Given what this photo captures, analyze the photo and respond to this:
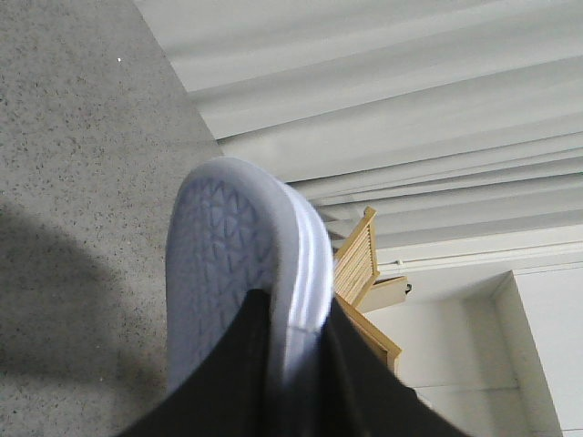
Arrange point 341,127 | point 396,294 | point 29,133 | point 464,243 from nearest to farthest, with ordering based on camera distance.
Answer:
point 29,133 → point 341,127 → point 464,243 → point 396,294

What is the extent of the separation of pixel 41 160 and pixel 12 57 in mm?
76

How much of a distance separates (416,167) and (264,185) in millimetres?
865

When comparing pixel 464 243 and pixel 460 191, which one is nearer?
pixel 460 191

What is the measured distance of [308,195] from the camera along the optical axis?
1.032 m

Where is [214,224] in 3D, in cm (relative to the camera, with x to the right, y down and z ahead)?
(-2.4, 0.8, 14.1)

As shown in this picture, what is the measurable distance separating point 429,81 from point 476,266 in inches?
38.28

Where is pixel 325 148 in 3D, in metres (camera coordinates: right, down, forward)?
(0.064, -0.098, 0.858)

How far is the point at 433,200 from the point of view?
1091 millimetres

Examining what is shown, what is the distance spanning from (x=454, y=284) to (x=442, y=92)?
3.572ft

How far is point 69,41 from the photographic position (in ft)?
1.316

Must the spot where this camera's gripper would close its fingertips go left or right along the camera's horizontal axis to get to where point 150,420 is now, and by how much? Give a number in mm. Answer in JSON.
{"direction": "left", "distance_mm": 19}

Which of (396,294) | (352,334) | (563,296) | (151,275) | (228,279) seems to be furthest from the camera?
(396,294)

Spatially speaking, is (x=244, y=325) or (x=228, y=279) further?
(x=228, y=279)

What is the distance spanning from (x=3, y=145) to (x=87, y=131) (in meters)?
0.106

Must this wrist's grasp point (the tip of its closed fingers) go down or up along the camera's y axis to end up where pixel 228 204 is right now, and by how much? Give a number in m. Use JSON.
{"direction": "up", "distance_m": 0.032}

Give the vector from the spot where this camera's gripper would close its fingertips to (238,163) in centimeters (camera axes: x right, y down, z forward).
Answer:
(-1.6, -4.4, 2.1)

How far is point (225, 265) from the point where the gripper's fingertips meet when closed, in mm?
31

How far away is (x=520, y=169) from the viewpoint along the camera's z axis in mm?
990

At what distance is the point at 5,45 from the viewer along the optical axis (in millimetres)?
323

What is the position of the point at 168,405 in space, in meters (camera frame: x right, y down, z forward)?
(-0.018, 0.031, 0.067)

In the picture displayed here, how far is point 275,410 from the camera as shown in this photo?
86 millimetres

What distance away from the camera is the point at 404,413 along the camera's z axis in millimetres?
67

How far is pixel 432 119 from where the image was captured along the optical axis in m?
0.804

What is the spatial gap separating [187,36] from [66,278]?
0.392 meters

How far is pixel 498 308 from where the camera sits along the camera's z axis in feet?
5.703

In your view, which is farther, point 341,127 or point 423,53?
point 341,127
